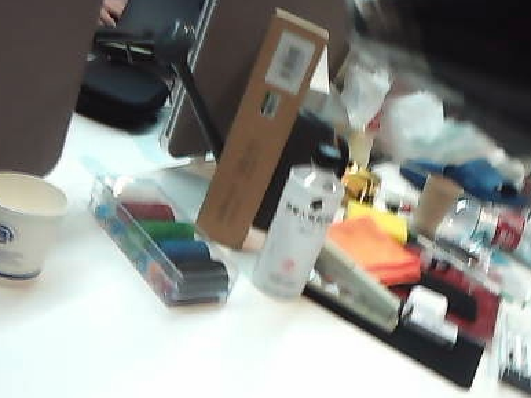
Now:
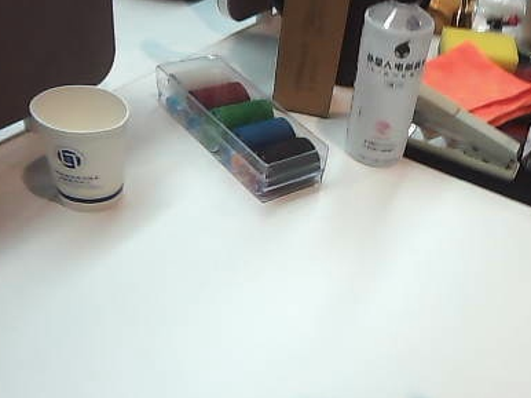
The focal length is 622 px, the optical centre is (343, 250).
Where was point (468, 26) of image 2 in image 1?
[370, 205]
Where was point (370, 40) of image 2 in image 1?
[291, 192]
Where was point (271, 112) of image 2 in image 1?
[192, 235]
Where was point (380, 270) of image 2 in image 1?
[266, 384]
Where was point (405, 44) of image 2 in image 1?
[319, 201]
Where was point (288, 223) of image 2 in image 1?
[189, 330]
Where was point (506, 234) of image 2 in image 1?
[380, 374]
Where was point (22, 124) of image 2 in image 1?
out of view
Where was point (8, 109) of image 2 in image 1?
out of view
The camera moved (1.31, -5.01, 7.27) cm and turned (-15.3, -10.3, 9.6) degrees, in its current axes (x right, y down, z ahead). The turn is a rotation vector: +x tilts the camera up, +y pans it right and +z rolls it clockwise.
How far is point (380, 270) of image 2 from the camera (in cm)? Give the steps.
In image 1: (266, 384)
Lens distortion: small
With the camera's turn undone = (266, 384) rotated by (15.3, 10.3, -9.6) degrees = (388, 217)
Disparity in y = 217 - 270 = -53 px
Pixels from centre = 217 - 250 = -33 px
Depth = (focal length * move down - pixels from centre * move ahead) / disparity = (622 * (-5.01) - (-33) * 7.27) / (-53) = (-3116.22 - (-239.91)) / (-53) = -2876.31 / (-53) = 54.3 cm
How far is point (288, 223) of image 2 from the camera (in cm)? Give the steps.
In image 1: (189, 330)
Lens distortion: small
With the camera's turn undone = (189, 330) rotated by (15.3, 10.3, -9.6) degrees = (305, 178)
Disparity in y = 178 - 223 = -45 px
Pixels from centre = 178 - 250 = -72 px
Depth = (focal length * move down - pixels from centre * move ahead) / disparity = (622 * (-5.01) - (-72) * 7.27) / (-45) = (-3116.22 - (-523.44)) / (-45) = -2592.78 / (-45) = 57.6 cm
